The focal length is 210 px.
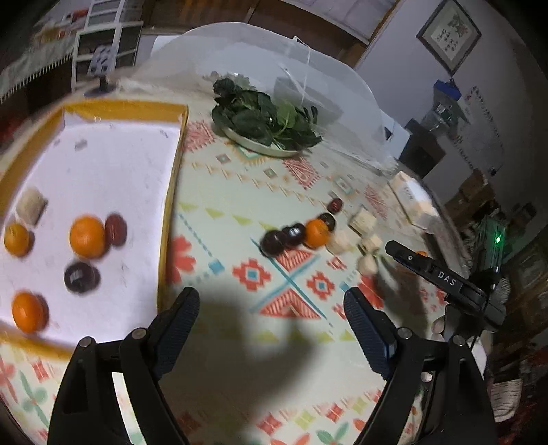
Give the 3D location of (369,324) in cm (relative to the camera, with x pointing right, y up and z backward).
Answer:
(4.2, -4.0, -7.8)

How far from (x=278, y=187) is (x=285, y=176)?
0.032 m

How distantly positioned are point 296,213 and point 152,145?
21.6 centimetres

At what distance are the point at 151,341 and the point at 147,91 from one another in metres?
0.455

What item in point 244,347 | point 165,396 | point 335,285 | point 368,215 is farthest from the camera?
point 368,215

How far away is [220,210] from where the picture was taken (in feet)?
0.731

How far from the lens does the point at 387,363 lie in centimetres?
6.0

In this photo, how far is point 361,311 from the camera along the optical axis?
8.7 centimetres

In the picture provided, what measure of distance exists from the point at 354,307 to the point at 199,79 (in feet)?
1.618

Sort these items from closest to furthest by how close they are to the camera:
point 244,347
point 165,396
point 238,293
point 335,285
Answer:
point 165,396, point 244,347, point 238,293, point 335,285

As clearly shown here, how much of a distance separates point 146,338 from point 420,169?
1.881 metres

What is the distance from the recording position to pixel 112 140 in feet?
0.680

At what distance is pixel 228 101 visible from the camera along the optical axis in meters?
0.302

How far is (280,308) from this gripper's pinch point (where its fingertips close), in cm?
6.7

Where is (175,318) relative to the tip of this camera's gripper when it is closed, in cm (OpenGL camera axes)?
(-4.3, -0.4, 5.0)

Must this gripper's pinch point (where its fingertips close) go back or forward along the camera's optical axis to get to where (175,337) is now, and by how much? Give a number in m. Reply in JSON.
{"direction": "back", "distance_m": 0.053}

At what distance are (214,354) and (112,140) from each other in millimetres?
291

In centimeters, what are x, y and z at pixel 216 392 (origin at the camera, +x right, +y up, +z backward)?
(-4.2, -12.2, -12.2)

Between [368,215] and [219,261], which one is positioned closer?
[219,261]

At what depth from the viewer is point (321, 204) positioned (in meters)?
0.305

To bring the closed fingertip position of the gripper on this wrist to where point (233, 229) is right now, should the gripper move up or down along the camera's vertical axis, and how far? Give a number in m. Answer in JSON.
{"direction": "up", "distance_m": 0.038}

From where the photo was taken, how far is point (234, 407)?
0.390 ft

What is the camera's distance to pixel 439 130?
116.7 centimetres

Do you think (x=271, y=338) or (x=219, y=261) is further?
(x=219, y=261)

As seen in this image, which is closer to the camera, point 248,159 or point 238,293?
point 238,293

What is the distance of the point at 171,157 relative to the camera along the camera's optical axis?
23.3 centimetres

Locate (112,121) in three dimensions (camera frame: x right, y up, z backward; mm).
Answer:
(-245, 170, -218)
